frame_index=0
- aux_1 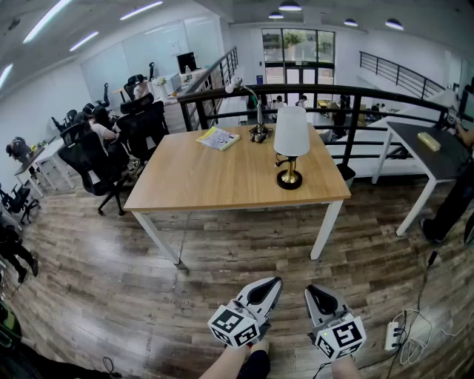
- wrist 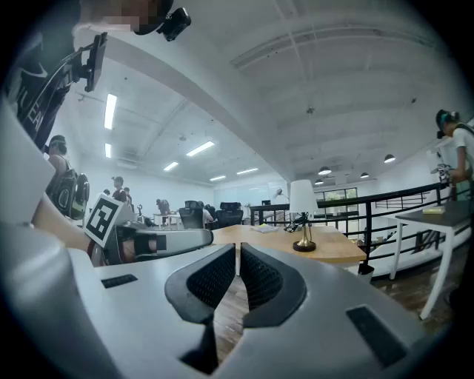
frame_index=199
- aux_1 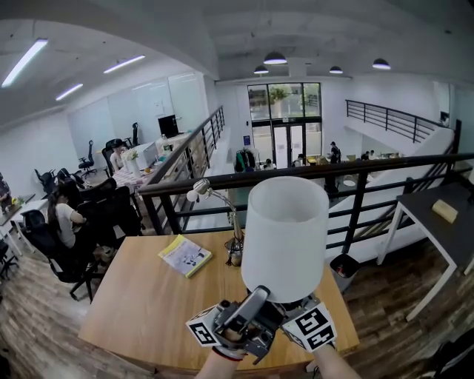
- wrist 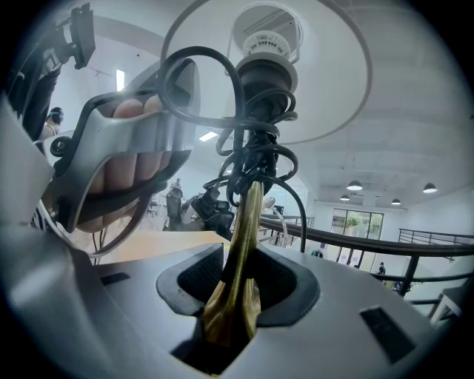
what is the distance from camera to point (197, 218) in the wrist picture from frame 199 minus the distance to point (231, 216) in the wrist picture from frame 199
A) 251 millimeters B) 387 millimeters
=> A
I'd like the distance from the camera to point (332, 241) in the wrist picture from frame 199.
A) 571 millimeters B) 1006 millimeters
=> A
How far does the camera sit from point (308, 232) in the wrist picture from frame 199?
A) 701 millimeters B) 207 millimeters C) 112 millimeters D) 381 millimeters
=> A
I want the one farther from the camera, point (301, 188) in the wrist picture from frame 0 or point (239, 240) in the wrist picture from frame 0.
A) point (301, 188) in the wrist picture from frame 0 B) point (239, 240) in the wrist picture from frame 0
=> B
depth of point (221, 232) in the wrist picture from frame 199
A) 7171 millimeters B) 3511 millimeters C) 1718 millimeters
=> C
